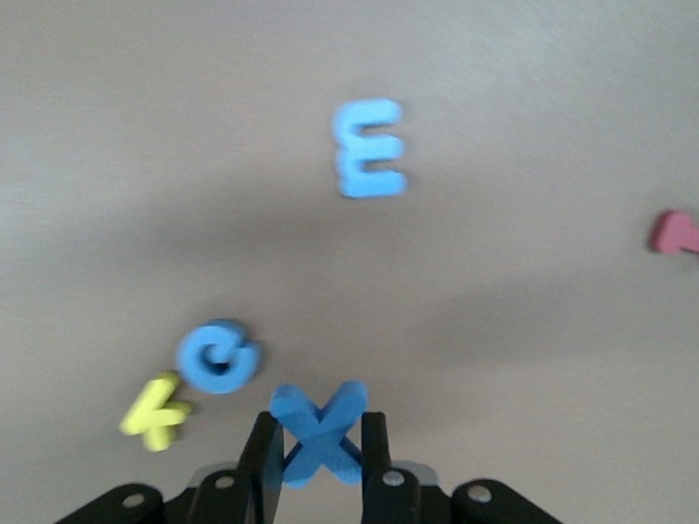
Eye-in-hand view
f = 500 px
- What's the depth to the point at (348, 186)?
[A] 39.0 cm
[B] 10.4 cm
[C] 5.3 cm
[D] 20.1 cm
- D
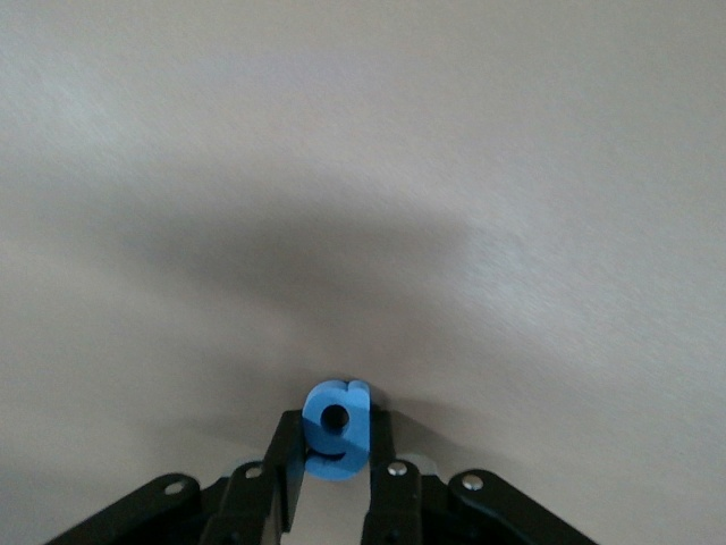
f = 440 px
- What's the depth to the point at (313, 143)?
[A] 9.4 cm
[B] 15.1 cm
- B
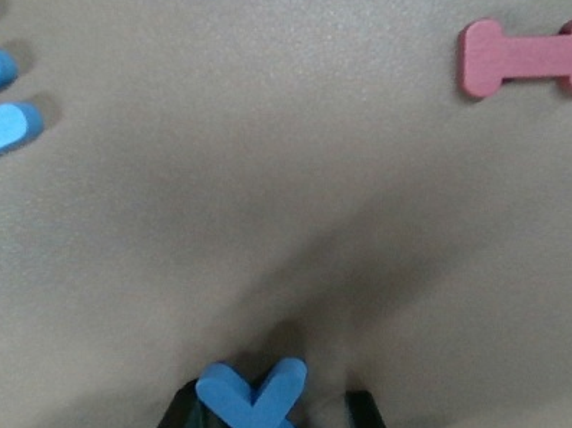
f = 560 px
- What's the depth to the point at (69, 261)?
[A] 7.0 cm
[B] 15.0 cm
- B
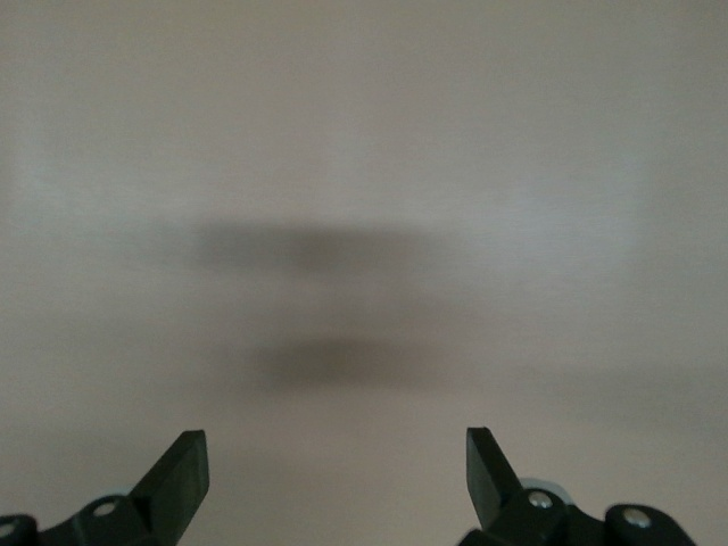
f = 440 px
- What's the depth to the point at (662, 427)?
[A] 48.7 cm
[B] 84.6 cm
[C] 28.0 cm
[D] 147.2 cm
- C
